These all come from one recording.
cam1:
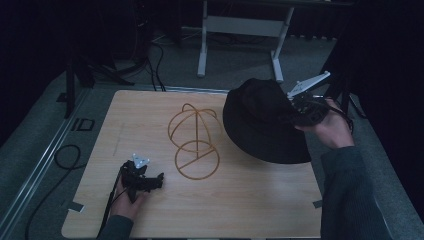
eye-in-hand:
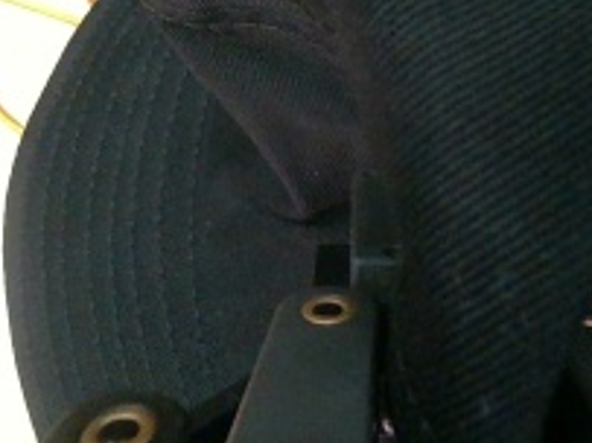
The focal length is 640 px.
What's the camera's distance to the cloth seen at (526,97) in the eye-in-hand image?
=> The cloth seen at (526,97) in the eye-in-hand image lies at roughly 6.5 cm from the camera.
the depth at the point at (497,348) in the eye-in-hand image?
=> The estimated depth of the point at (497,348) in the eye-in-hand image from the camera is 6.5 cm.
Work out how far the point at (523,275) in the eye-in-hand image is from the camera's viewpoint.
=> The estimated depth of the point at (523,275) in the eye-in-hand image from the camera is 6.4 cm.
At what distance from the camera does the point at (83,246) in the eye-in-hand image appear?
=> Looking through the camera, the point at (83,246) in the eye-in-hand image is about 15.0 cm away.
